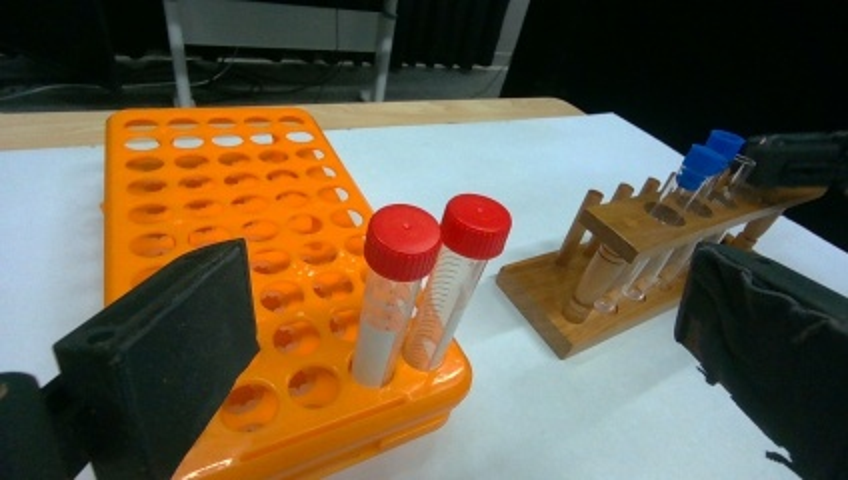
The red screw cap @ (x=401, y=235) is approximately 2.0 centimeters in width.
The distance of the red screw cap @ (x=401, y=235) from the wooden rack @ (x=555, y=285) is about 18.6 centimeters.
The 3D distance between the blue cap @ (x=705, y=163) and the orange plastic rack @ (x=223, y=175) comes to 25.1 centimeters.
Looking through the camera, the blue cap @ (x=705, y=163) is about 21.2 centimeters away.
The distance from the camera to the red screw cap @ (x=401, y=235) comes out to 11.7 centimeters.
